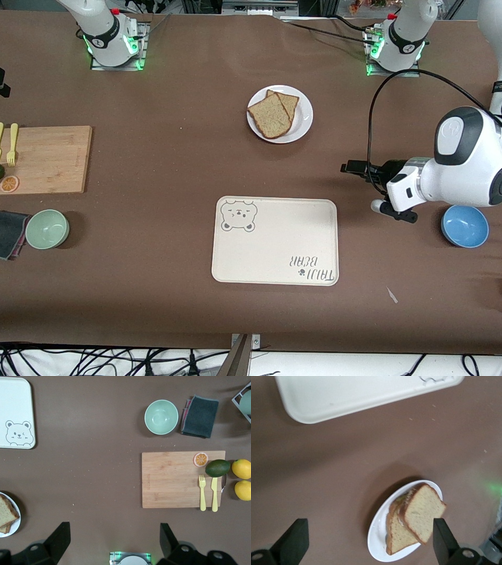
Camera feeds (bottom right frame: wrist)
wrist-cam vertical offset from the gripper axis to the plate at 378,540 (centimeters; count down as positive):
19.4
